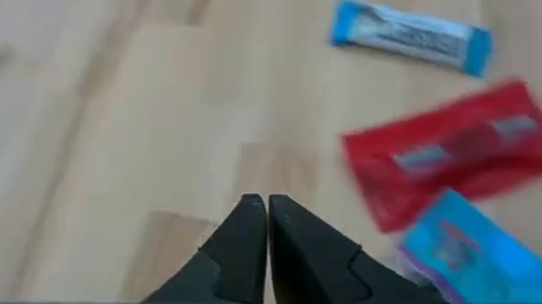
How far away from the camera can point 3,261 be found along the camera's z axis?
21.6 centimetres

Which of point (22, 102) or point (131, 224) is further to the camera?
point (22, 102)

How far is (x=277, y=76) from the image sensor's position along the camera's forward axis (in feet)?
0.881

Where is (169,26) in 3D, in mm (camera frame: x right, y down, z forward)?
(-68, -84, 286)

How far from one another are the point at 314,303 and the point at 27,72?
0.882 ft

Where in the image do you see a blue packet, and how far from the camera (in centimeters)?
(487, 268), 21.3 centimeters

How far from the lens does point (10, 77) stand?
0.266 meters

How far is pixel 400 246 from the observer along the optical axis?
218mm

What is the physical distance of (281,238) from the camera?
8.7 cm

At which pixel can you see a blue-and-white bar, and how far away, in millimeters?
(411,34), 271 millimeters

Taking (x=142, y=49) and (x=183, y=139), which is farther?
(x=142, y=49)

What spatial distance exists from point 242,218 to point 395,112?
0.188 metres

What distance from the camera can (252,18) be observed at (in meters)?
0.289

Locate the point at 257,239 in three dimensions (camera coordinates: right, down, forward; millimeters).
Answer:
(-3, 16, 80)

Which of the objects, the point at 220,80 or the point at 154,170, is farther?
the point at 220,80

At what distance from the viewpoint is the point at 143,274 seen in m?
0.215

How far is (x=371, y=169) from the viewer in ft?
0.774

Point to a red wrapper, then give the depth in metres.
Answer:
[460, 153], 0.238 metres

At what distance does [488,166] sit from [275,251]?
0.604ft

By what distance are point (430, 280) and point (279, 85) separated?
132mm
